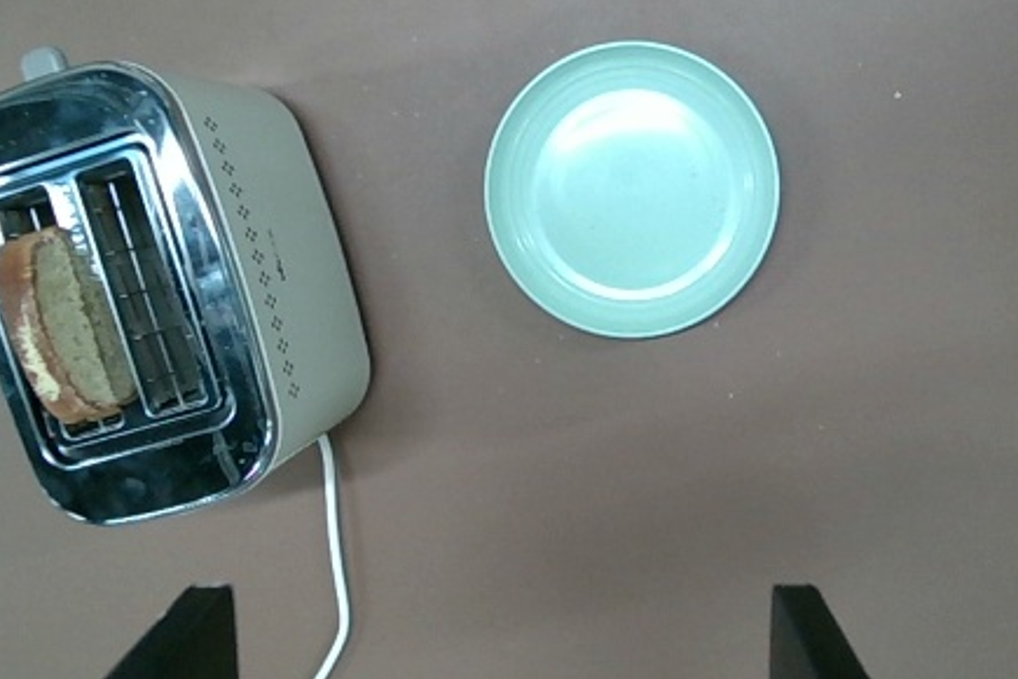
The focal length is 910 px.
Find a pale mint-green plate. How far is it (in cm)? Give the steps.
Position in the image: (633, 174)
Endpoints: (485, 189), (778, 189)
Apparent size = 778 - 485 = 293 px
Physical size ≈ 19.7 cm
Depth = focal length · physical size / apparent size = 910 · 19.7 / 293 = 61.2 cm
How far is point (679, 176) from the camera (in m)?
0.620
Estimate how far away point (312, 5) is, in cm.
64.6
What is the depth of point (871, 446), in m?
0.632
